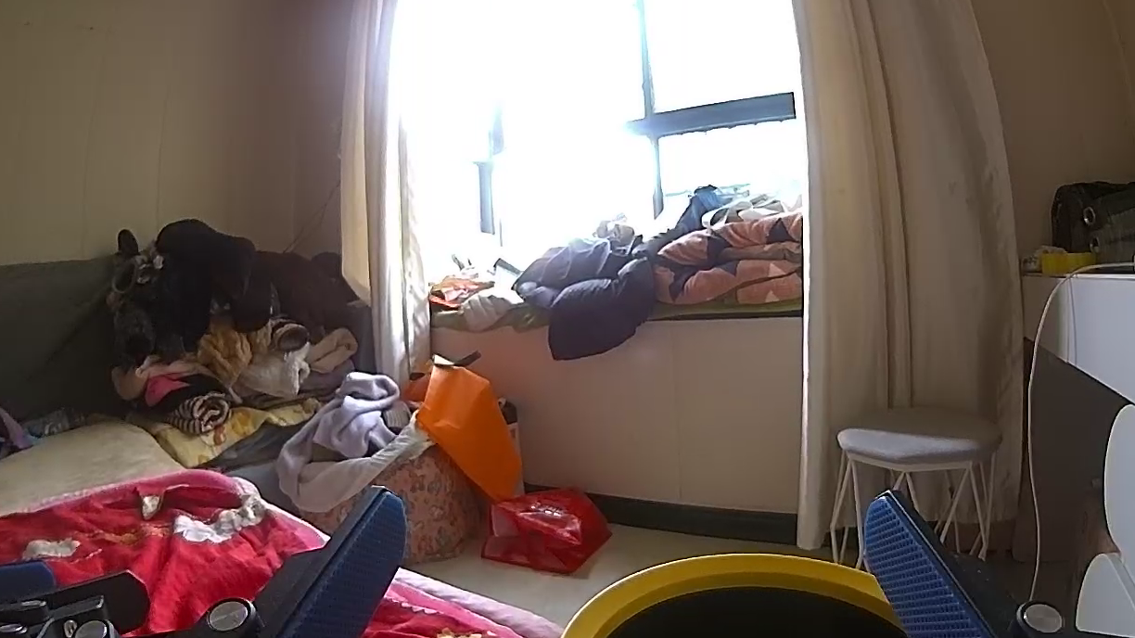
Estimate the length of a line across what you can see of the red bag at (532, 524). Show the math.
Actual span ≈ 35.3 cm
Edge pixels: (489, 516), (607, 539)
Apparent span = √((607 − 489)² + (539 − 516)²) = 120 px
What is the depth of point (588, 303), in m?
1.632
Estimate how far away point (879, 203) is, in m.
1.199
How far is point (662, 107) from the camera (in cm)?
229.4
